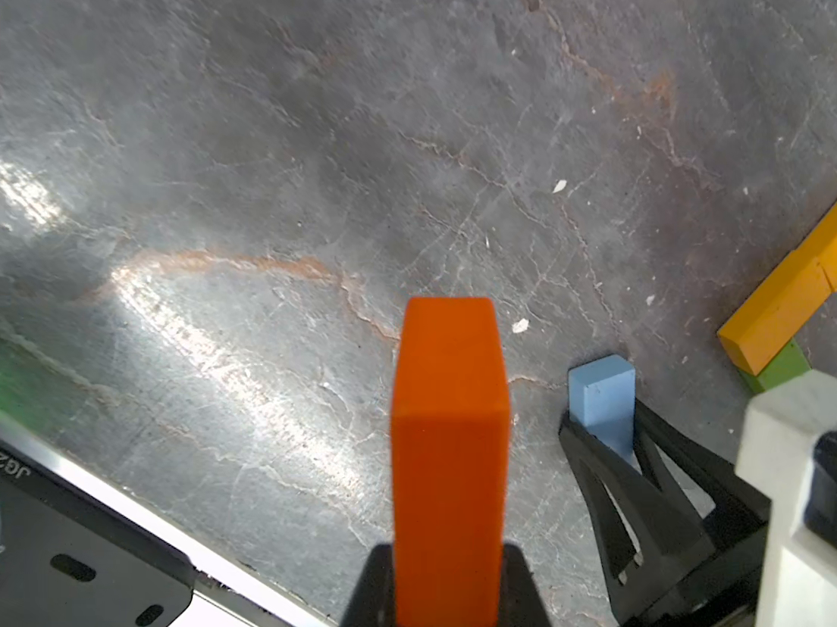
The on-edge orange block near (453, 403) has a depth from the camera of 6 cm.
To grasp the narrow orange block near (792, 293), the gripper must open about 3 cm.
